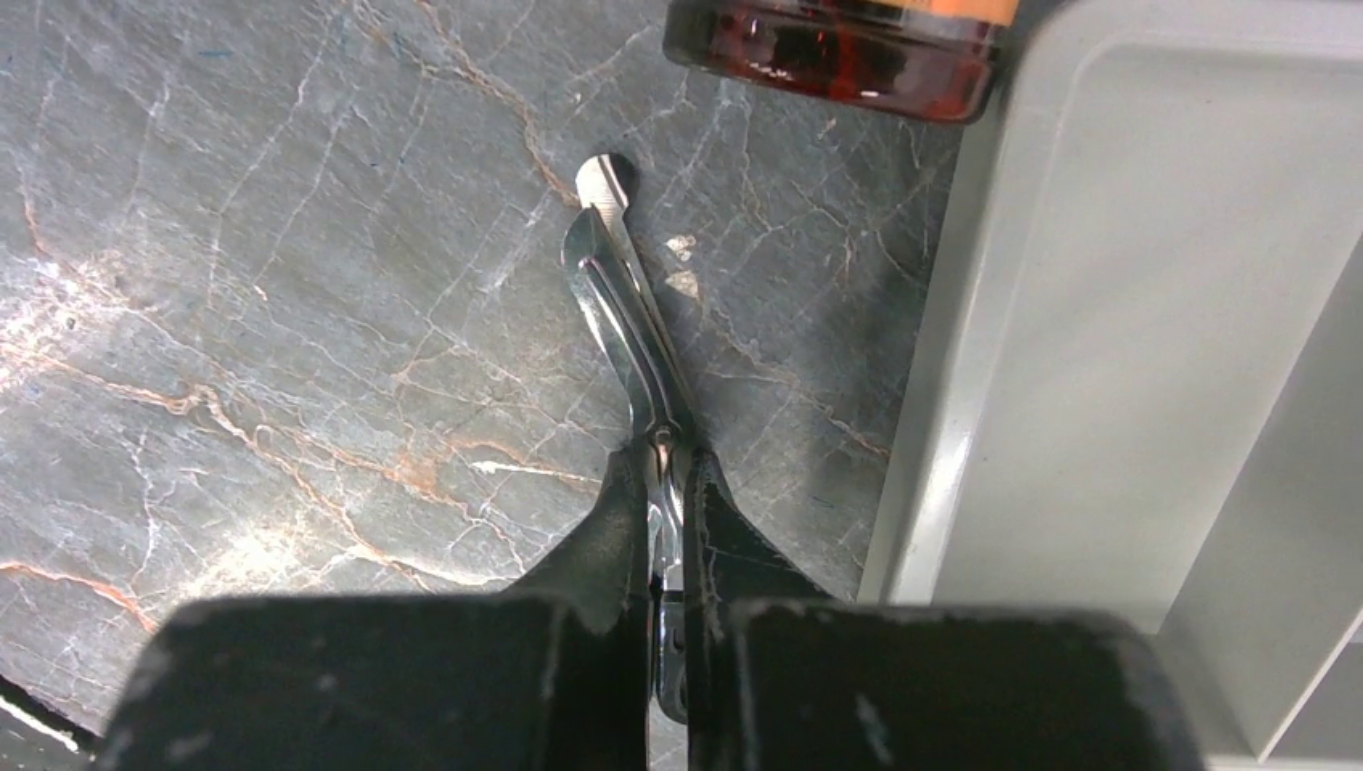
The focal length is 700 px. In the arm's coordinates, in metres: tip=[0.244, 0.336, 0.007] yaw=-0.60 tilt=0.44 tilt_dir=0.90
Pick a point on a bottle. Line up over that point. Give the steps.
Bottle: pixel (896, 57)
Going straight down, the gripper lands at: (670, 459)
Gap right in the picture ≈ 0.026 m
Gap up in the picture ≈ 0.079 m
Picture right, in the arm's axes = (cos(yaw), sin(yaw)) = (cos(-0.60), sin(-0.60)) = (0.825, -0.565)
Picture up, in the arm's axes = (-sin(yaw), cos(yaw)) = (0.565, 0.825)
Move = gap right · picture right + gap up · picture up = 0.026 · (0.825, -0.565) + 0.079 · (0.565, 0.825) = (0.066, 0.050) m
Target = tip + move = (0.244, 0.336) + (0.066, 0.050) = (0.310, 0.386) m
Distance to move = √(0.066² + 0.050²) = 0.083 m
Lined up already (within 0.02 m)? 0.083 ≥ 0.02, so no
